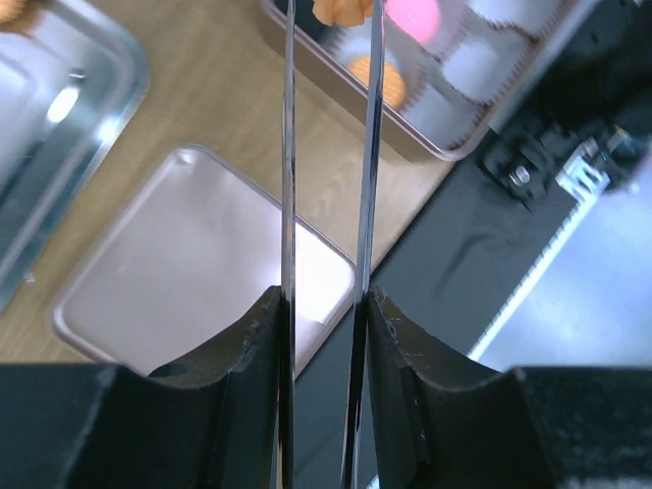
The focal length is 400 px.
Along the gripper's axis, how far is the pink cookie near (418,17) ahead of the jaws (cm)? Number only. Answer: 26.1
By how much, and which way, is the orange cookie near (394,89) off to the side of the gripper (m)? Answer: right: 0.054
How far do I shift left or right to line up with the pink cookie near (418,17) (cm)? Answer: right: 7.4
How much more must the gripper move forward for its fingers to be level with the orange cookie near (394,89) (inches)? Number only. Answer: 8.4
